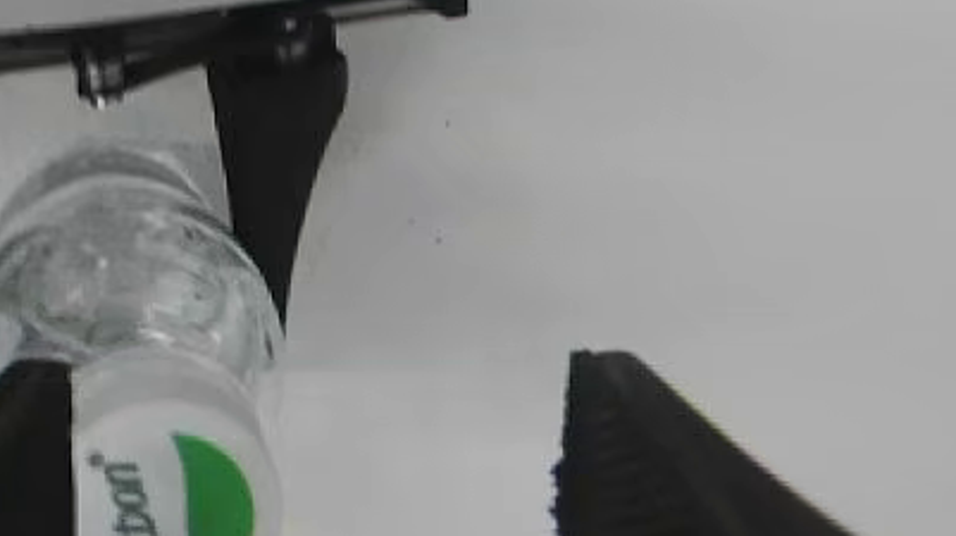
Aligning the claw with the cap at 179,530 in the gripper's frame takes 0.018 meters to the left and 0.022 meters down.
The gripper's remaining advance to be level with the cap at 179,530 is 0.014 meters.
